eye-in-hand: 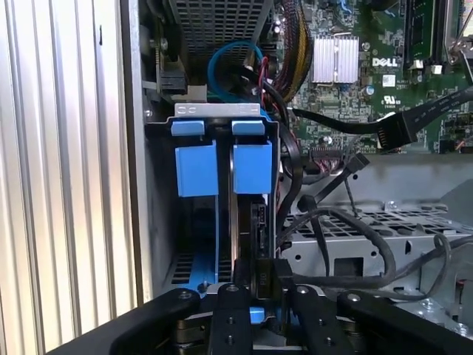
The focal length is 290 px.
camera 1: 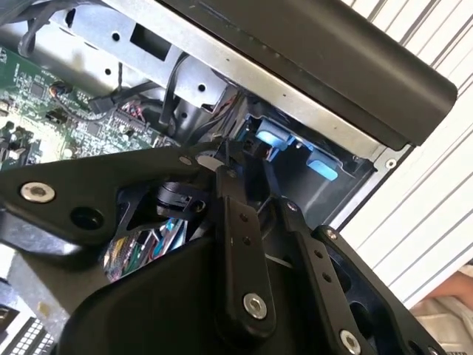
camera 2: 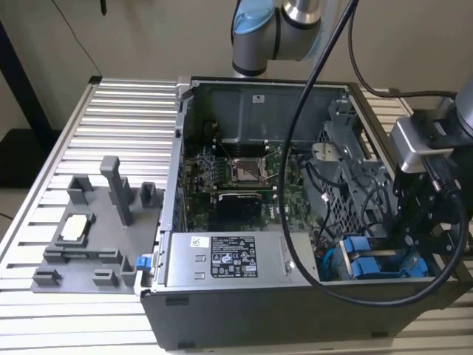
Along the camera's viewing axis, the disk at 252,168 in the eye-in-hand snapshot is 15.4cm out.
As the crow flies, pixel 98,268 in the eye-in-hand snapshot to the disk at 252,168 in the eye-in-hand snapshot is 24.1cm.
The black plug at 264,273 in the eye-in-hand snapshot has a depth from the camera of 15.8cm.
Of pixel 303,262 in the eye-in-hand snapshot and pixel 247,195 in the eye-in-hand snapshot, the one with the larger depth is pixel 303,262 in the eye-in-hand snapshot.
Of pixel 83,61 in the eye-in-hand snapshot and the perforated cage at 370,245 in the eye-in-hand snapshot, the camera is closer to the perforated cage at 370,245 in the eye-in-hand snapshot.
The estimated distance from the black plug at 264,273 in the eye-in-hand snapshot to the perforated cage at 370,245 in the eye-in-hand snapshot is 11.3cm.
